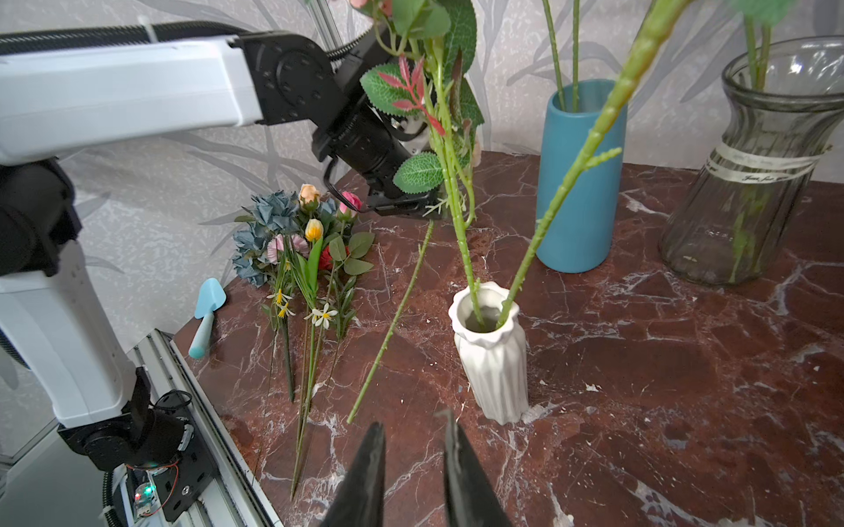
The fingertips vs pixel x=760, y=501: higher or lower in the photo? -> Higher
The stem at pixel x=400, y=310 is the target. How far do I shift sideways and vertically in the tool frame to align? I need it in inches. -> Left 0.9 inches / down 7.2 inches
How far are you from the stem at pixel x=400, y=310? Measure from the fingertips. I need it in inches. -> 15.0 inches
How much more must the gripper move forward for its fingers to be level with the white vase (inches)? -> 4.4 inches
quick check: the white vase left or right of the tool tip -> Right
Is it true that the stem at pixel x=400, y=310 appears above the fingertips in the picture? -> Yes
